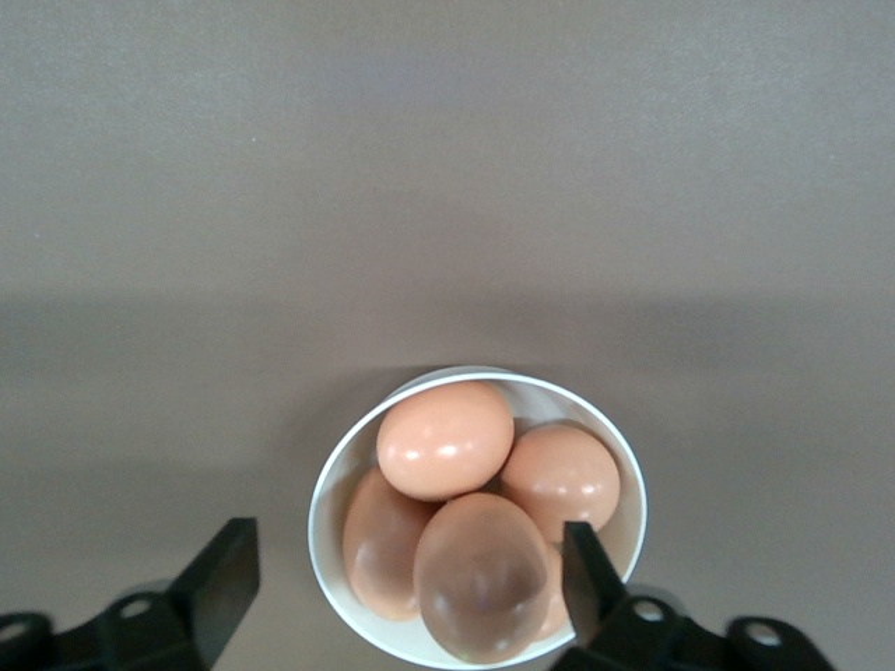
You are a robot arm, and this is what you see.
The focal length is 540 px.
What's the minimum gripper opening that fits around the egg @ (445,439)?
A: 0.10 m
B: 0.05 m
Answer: B
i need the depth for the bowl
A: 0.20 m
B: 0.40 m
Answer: A
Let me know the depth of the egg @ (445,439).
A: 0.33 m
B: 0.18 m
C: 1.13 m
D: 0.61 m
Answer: B
